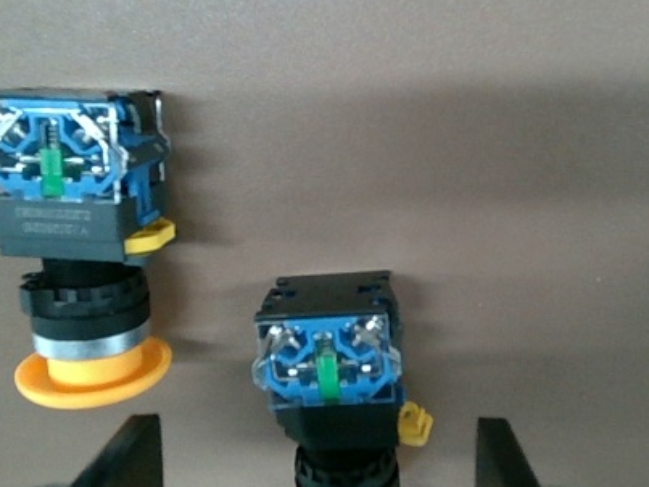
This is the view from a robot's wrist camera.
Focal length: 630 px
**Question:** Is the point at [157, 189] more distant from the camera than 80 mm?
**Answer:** Yes.

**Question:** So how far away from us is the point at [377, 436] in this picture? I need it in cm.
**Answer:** Looks like 16.1 cm.

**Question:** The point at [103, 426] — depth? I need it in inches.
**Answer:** It's roughly 8.1 in from the lens.

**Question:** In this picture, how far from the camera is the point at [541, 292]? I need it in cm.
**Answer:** 17.0 cm.

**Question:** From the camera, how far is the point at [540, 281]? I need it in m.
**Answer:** Approximately 0.169 m.

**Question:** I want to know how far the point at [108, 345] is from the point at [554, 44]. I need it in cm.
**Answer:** It comes to 13.5 cm.

